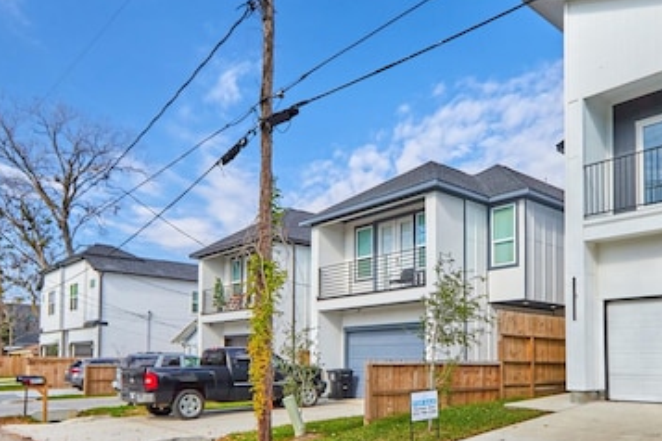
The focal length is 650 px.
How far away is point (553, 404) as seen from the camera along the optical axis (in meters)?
12.3

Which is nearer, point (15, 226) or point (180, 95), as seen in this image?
point (180, 95)

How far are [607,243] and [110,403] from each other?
1658 centimetres

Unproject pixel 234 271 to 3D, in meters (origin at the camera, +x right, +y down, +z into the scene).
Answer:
(-3.93, 2.14, 27.41)

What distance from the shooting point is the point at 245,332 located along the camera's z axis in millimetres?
26418

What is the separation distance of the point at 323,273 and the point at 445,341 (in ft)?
31.1

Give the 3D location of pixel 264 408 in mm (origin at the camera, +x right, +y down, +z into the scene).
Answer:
(-892, 2572, 8894)

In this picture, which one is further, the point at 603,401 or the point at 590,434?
the point at 603,401

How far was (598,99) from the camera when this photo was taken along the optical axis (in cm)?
1311

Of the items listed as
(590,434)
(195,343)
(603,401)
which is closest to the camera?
(590,434)

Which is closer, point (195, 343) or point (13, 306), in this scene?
point (195, 343)

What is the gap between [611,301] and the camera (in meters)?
12.8

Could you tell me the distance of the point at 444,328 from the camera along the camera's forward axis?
12.5 meters

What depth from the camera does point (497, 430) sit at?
9836 millimetres

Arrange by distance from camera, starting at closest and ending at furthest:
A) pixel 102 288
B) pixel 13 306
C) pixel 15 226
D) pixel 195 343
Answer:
pixel 195 343
pixel 102 288
pixel 15 226
pixel 13 306

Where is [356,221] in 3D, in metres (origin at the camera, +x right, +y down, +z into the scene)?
(0.88, 0.05, 21.15)

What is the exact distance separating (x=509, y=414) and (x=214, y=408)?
9.84 m

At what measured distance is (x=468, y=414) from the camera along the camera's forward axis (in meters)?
11.2

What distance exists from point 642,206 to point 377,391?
251 inches

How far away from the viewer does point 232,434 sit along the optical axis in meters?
11.4

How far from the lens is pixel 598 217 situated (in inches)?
496

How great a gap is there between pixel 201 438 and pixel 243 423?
95.7 inches

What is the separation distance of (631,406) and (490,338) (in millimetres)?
5435
